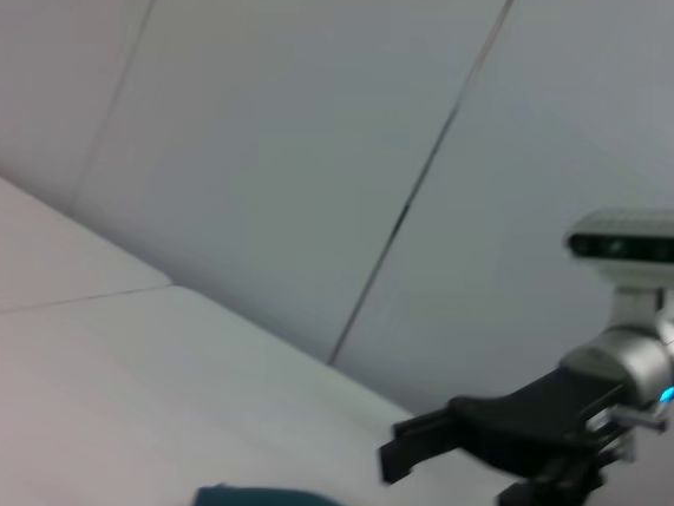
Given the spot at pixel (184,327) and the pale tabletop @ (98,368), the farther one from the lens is the spot at pixel (184,327).
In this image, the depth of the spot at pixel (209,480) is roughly 0.475 m.
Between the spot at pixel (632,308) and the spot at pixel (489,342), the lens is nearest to the spot at pixel (632,308).
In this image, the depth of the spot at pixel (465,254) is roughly 0.790 m.
